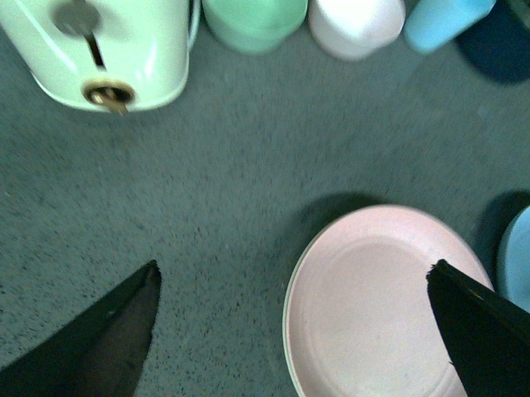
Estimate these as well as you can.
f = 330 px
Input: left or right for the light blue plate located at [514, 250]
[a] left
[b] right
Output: [b] right
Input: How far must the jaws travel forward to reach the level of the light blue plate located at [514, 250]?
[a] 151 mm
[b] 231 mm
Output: [b] 231 mm
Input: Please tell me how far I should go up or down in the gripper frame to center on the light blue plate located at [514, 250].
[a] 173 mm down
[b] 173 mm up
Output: [a] 173 mm down
